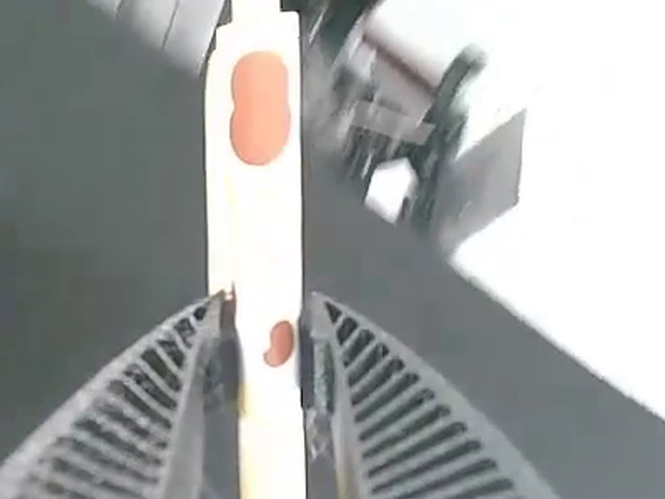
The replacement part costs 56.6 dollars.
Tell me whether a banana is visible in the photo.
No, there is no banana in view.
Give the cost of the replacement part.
56.6 dollars
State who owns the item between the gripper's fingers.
I can't tell from the photo who owns it.
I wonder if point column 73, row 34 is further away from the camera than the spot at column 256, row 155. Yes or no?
yes
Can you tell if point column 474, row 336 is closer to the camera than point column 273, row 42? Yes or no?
no
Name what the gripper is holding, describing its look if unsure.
A long white object with orange-red patches
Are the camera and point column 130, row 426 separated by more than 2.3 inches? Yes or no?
yes
